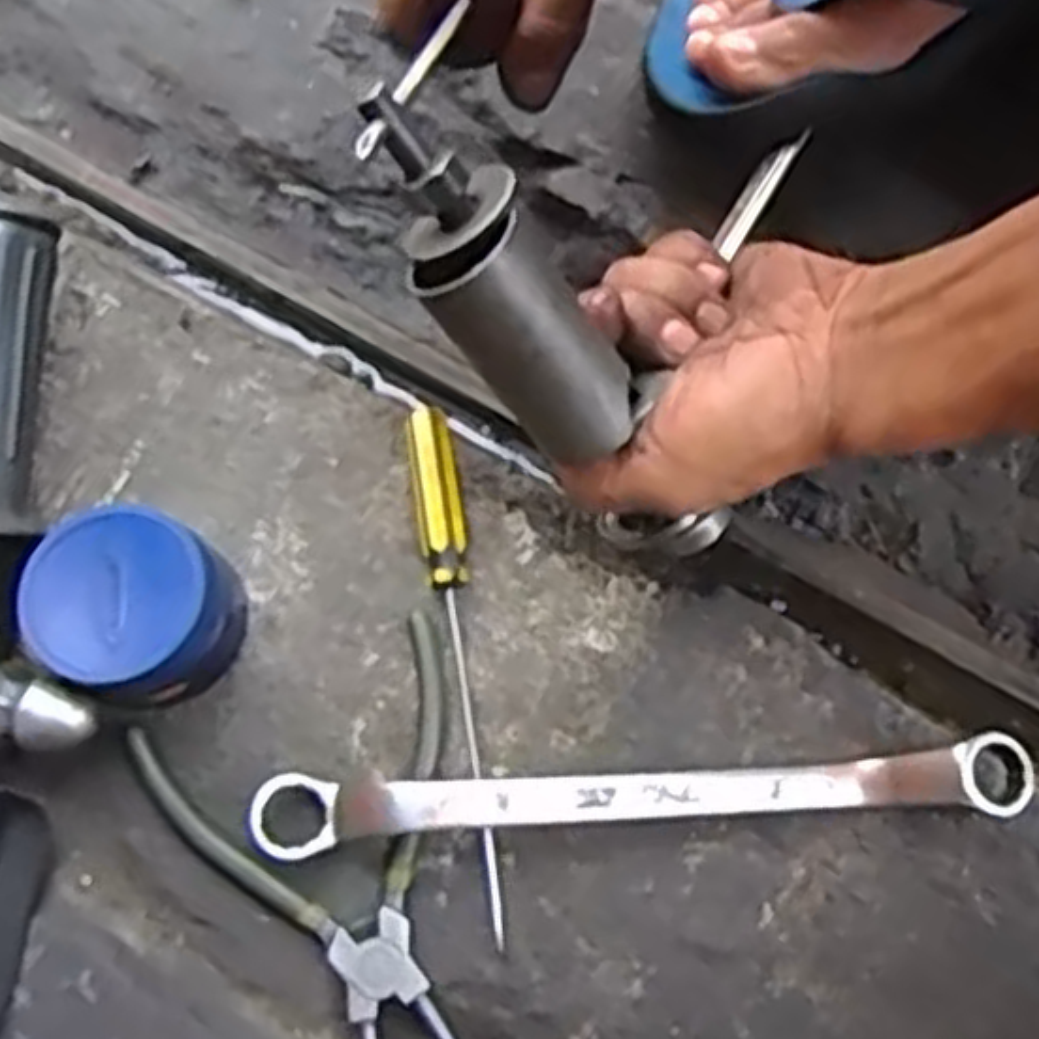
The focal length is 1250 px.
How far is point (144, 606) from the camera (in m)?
0.403
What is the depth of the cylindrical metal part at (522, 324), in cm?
37.2
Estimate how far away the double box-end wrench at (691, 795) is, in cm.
41.7
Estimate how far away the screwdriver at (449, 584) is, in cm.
43.2
